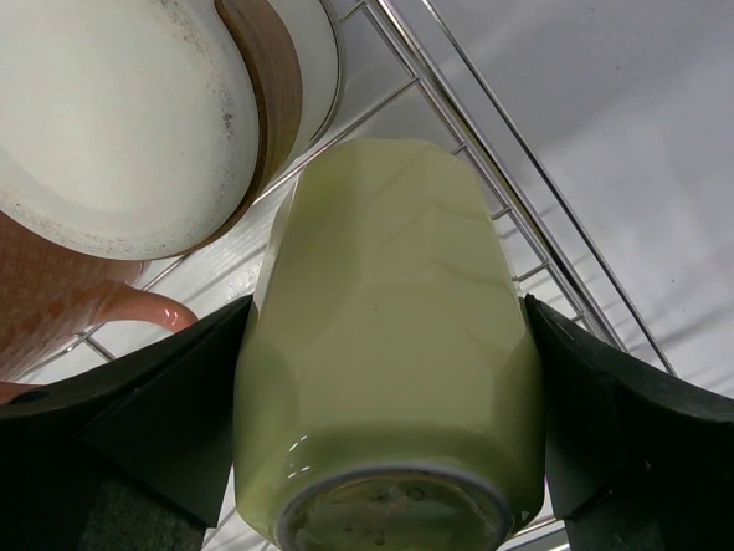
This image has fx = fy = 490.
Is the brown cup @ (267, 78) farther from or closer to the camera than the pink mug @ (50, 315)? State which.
Closer

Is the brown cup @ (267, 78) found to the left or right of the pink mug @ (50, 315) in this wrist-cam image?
Right

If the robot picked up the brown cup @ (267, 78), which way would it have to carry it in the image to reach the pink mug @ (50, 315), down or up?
Down

